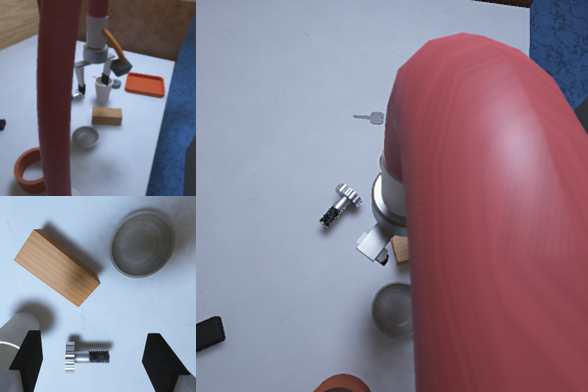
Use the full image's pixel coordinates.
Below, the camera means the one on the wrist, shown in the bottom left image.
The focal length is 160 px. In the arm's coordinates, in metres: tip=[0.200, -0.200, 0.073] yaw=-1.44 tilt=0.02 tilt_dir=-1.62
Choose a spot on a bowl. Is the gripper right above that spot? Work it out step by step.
Bowl: at (142, 244)
Spot straight below the gripper: (86, 296)
Error right in the picture ≈ 0.072 m
Error up in the picture ≈ 0.060 m
Picture right, in the arm's axes = (cos(yaw), sin(yaw)) = (cos(-1.44), sin(-1.44)) = (0.130, -0.991)
Picture up, in the arm's axes = (-sin(yaw), cos(yaw)) = (0.991, 0.130)
Move = error right × picture right + error up × picture up = 0.072 × (0.130, -0.991) + 0.060 × (0.991, 0.130) = (0.069, -0.064) m
Goal = tip + move = (0.200, -0.200) + (0.069, -0.064) = (0.269, -0.264) m
Length of the move = √(0.069² + (-0.064)²) = 0.094 m
Lined up (within 0.02 m)? 0.094 ≥ 0.02, so no
